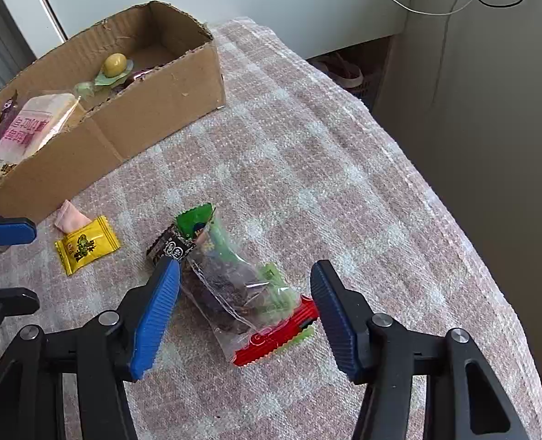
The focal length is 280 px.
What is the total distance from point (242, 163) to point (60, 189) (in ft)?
0.46

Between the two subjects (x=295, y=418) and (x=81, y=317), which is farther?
(x=81, y=317)

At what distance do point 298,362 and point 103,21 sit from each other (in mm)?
359

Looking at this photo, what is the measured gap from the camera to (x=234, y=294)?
0.13 meters

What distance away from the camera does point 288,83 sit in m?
0.23

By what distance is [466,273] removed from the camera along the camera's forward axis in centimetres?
15.2

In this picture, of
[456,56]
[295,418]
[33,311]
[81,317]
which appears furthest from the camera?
[456,56]

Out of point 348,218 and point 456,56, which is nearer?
point 348,218

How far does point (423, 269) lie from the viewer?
0.514ft

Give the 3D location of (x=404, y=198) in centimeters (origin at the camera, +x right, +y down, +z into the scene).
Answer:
(9.0, -1.3, 17.6)

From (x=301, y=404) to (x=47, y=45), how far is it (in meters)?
0.40

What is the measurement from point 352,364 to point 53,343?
0.09 meters

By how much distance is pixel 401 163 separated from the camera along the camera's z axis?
190 millimetres

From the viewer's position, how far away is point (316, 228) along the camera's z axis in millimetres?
171

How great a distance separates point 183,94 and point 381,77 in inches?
24.74

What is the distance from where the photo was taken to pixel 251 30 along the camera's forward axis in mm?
267

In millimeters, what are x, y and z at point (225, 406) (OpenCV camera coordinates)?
(-22, 104, 130)

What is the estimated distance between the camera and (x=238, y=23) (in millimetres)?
273

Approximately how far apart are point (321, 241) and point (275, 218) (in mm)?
32

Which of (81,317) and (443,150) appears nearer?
(81,317)

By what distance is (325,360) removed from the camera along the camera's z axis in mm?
139

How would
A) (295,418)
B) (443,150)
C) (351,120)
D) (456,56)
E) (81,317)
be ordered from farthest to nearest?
1. (443,150)
2. (456,56)
3. (351,120)
4. (81,317)
5. (295,418)

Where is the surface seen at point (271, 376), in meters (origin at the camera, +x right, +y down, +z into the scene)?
(0.002, 0.085, 0.137)
